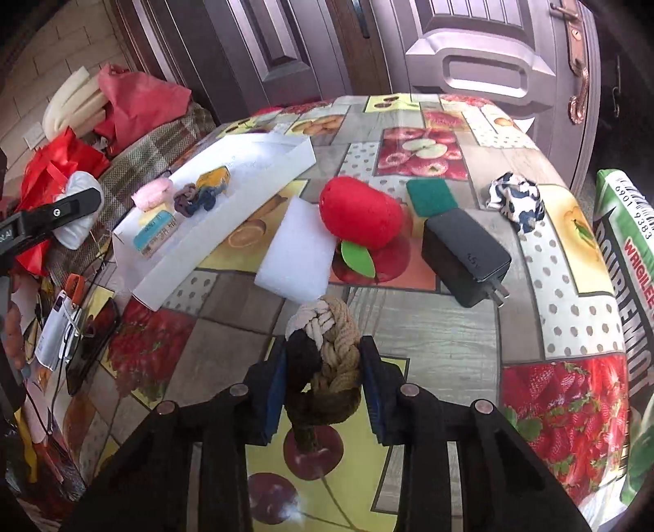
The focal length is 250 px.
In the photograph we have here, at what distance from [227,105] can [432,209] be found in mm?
971

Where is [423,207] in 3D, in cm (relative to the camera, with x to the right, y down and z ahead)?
(8.7, -6.1, 20.2)

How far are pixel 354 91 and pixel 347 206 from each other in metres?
0.658

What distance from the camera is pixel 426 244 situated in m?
0.189

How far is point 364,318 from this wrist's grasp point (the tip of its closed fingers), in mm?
64

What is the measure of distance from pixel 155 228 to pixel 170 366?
0.699 feet

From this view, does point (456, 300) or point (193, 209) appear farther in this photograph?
point (193, 209)

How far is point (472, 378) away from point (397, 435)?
0.362 ft

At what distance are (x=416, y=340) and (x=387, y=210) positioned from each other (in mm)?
97

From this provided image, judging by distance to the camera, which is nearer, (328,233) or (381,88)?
(328,233)

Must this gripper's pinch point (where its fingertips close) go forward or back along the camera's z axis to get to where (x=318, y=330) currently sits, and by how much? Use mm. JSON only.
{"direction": "back", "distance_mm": 19}

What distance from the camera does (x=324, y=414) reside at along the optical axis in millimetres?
95

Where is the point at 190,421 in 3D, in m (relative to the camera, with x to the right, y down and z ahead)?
(-0.042, 0.045, 0.061)

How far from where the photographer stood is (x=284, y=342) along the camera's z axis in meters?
0.109

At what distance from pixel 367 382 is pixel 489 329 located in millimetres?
122

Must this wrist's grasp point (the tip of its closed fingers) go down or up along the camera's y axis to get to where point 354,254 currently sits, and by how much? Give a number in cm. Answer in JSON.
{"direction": "up", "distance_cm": 5.5}

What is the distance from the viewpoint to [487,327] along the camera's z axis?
155 millimetres

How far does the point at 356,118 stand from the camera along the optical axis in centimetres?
43.7

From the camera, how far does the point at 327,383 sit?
0.097 metres

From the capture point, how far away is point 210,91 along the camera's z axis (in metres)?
0.676

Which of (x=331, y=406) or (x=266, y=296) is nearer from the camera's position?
(x=331, y=406)

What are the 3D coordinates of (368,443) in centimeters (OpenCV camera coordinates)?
(2.8, 10.3, 13.0)

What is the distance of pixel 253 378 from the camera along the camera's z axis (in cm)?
8.3

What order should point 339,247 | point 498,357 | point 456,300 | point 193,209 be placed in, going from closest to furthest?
point 498,357 < point 456,300 < point 339,247 < point 193,209

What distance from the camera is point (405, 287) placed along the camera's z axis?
0.631 feet

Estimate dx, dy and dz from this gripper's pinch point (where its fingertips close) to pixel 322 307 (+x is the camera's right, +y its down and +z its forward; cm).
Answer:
(-0.2, -2.2, -0.6)

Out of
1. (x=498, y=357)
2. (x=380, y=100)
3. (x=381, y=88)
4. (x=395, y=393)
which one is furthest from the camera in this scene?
(x=381, y=88)
